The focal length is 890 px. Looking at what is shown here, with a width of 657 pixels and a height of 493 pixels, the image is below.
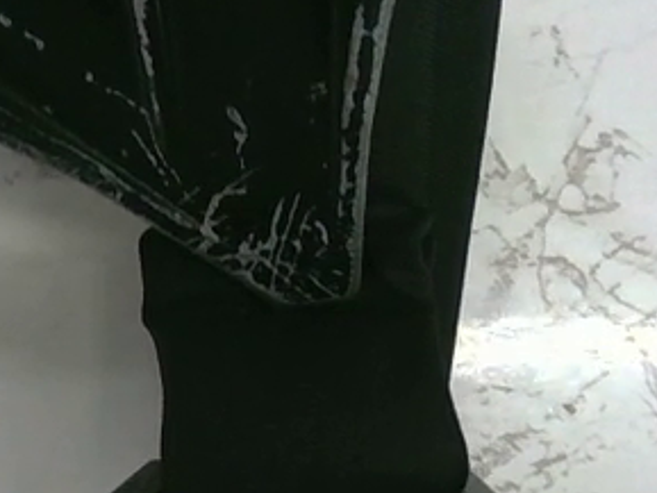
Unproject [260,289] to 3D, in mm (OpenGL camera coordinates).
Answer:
(-10, -6, -126)

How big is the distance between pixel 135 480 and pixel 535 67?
3.49 inches

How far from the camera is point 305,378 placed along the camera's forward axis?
0.411 feet

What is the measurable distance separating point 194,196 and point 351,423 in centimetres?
3.8

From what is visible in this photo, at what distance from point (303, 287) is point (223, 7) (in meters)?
0.044

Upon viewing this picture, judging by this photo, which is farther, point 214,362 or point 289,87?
point 214,362

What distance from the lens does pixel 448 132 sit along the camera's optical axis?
0.143 meters

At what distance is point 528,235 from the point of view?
0.488ft

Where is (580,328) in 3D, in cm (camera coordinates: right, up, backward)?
(4.3, -1.4, -15.1)

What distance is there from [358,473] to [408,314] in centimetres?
2.4

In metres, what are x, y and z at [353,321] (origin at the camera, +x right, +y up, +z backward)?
(0.004, -0.011, -0.129)

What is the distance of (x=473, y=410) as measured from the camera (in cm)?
15.2

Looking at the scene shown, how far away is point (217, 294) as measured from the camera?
0.129 metres

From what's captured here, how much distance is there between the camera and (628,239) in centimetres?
15.0

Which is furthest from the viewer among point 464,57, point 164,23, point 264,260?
point 464,57

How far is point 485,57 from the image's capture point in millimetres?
144

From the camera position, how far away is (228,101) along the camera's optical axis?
0.105 m

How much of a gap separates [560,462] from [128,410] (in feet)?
0.248

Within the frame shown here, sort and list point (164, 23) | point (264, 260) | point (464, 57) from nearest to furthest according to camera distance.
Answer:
point (164, 23) < point (264, 260) < point (464, 57)

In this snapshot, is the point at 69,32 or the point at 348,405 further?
the point at 348,405

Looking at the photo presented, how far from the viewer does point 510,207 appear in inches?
5.84

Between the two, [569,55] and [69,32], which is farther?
[569,55]

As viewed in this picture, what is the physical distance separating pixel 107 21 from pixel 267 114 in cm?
2.1
